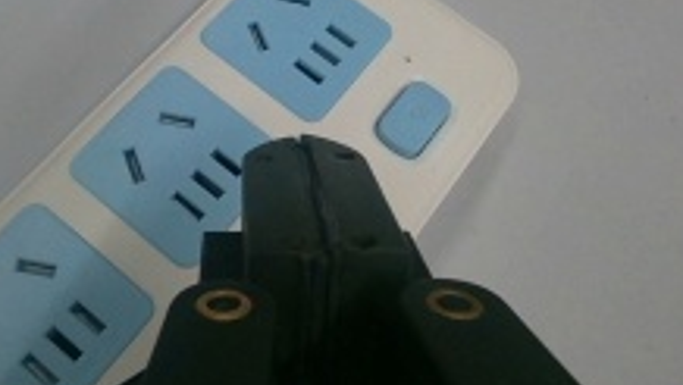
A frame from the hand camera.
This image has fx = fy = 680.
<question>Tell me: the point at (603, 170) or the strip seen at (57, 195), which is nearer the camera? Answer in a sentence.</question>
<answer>The strip seen at (57, 195) is in front.</answer>
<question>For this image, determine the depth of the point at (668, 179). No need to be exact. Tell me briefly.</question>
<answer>About 202 millimetres from the camera.</answer>
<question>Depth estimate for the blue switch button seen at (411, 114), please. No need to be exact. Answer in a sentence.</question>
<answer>Its depth is about 156 millimetres.</answer>
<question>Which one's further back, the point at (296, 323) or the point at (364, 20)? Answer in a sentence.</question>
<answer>It would be the point at (364, 20).</answer>
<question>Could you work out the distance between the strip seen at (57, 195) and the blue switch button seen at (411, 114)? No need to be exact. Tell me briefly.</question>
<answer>Approximately 79 millimetres.</answer>
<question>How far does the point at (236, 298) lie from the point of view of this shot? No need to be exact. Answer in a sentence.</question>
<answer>It's about 70 millimetres away.</answer>
